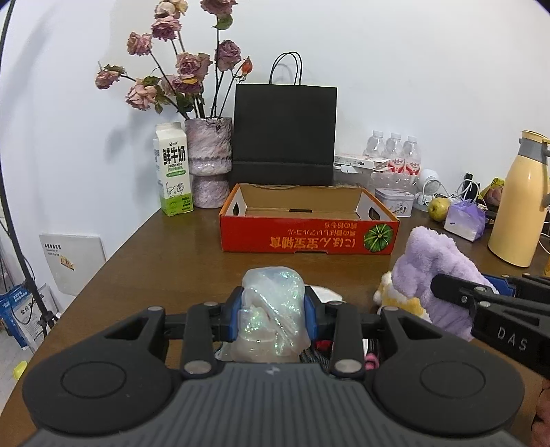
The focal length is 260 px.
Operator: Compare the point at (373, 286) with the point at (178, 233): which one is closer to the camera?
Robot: point at (373, 286)
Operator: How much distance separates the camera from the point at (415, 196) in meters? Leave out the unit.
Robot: 0.743
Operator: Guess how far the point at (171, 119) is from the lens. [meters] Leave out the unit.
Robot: 0.679
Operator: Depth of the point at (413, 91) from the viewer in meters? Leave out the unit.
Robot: 0.634
